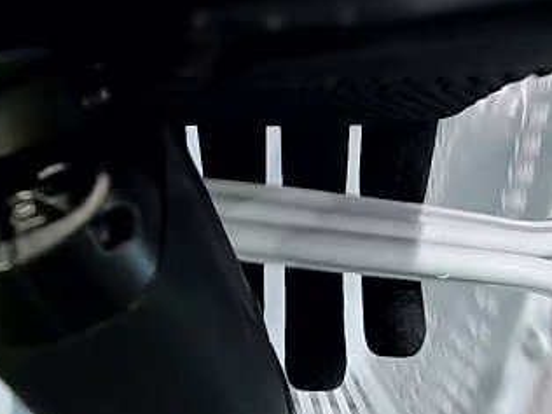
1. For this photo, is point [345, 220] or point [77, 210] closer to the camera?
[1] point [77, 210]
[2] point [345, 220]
1
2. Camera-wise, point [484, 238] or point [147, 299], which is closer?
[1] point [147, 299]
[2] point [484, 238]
1
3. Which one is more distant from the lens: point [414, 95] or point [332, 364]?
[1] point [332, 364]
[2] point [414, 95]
1
